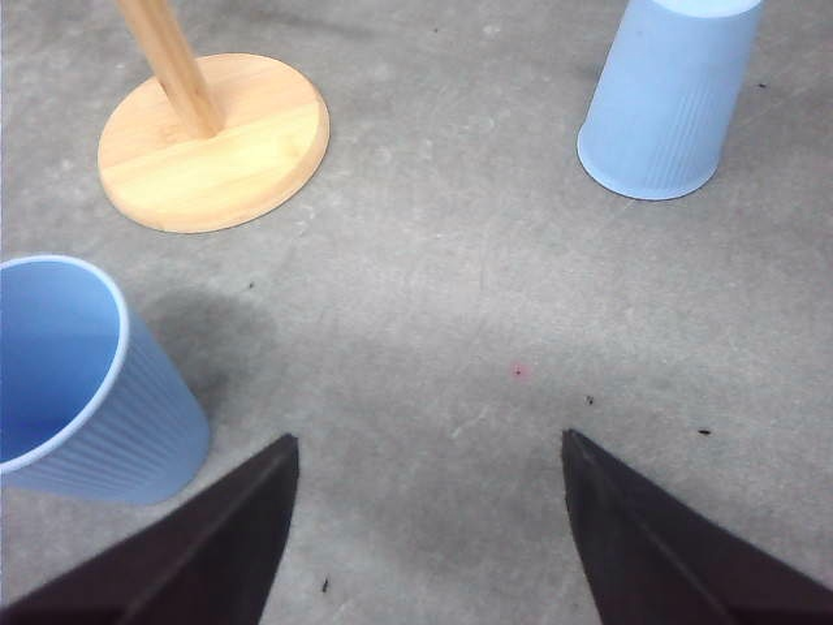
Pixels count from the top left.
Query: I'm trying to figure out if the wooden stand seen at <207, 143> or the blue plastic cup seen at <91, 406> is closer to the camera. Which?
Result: The blue plastic cup.
